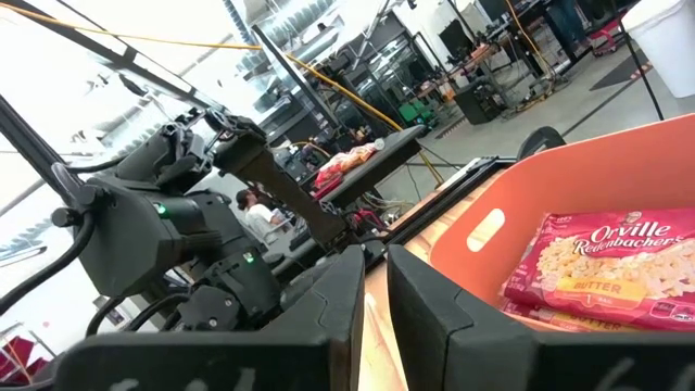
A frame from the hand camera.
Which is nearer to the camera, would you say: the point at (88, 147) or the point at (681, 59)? the point at (681, 59)
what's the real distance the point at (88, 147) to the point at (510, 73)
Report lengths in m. 4.92 metres
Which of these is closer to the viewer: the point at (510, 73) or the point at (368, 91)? the point at (510, 73)
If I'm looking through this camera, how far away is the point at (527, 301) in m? 0.33 metres
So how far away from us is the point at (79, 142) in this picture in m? 3.79 metres
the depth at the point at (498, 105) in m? 4.26 metres
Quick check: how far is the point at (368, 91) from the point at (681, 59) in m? 3.26 metres
